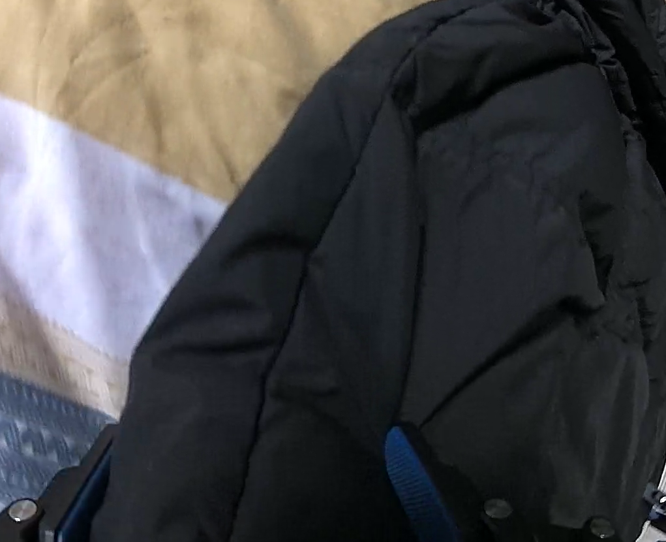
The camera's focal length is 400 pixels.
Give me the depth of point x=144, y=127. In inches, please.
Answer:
Close to 5.7 inches.
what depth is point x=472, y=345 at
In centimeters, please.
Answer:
Estimated at 16.2 centimeters.
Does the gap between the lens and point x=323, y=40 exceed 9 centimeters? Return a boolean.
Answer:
true
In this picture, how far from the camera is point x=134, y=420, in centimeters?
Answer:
That's 8.3 centimeters.
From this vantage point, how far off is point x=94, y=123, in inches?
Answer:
Close to 5.3 inches.
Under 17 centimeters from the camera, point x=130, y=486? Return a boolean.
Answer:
true
